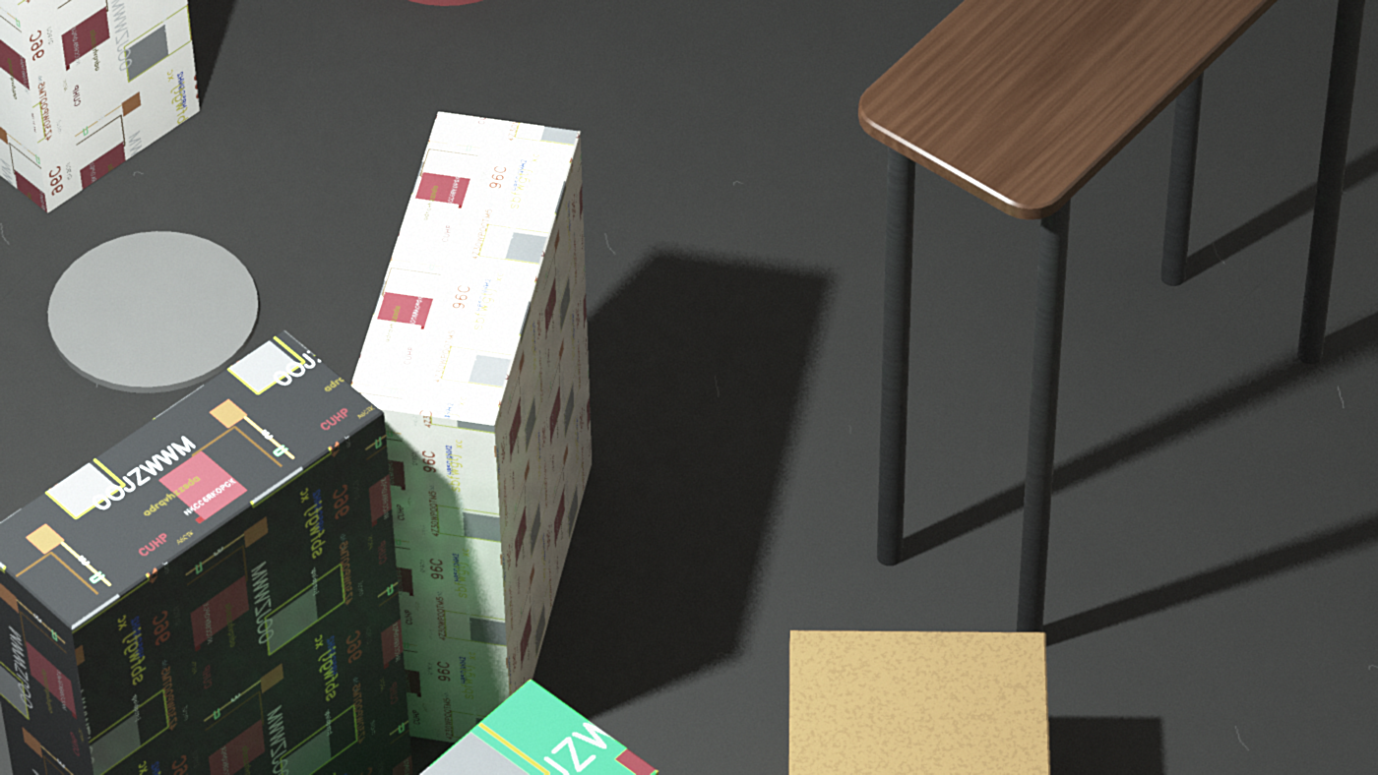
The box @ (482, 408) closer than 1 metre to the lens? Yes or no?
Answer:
no
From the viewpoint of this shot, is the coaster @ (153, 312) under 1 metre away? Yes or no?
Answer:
no
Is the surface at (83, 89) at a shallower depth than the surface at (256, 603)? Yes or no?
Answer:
no
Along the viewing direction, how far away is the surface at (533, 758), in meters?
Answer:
2.07
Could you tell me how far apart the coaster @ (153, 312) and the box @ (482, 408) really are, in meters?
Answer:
0.34
